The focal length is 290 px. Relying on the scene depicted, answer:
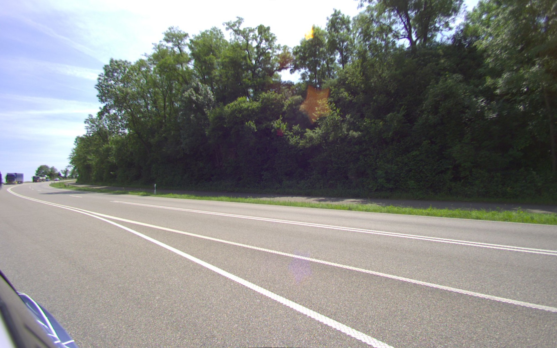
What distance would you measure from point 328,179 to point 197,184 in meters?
18.4

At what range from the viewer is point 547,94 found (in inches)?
571

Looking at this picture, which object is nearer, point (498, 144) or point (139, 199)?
point (498, 144)

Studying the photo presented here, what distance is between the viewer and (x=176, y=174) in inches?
1487

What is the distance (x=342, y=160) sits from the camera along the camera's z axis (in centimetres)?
2166

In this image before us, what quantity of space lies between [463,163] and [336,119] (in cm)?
869

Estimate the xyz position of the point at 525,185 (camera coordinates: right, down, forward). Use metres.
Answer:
(12.96, 0.64, 14.92)

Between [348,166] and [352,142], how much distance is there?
1699mm

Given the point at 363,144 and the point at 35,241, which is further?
the point at 363,144

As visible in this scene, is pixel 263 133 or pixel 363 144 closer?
pixel 363 144

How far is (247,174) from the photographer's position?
2862 centimetres

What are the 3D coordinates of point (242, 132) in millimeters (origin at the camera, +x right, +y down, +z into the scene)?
(-2896, -3578, 26603)

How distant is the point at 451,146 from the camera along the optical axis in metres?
17.6

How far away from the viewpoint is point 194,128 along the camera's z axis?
30680 mm

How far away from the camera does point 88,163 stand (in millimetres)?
74726

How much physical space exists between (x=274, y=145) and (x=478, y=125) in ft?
48.8

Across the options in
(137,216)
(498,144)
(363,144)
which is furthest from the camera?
(363,144)

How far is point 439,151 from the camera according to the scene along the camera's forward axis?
1798 centimetres

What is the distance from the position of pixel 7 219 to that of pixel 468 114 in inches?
899

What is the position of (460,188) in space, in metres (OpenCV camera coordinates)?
(10.62, 0.87, 16.47)

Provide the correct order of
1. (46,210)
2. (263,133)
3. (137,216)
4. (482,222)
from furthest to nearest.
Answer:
(263,133) → (46,210) → (137,216) → (482,222)

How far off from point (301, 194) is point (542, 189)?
14099 mm

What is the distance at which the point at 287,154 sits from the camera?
25120 mm
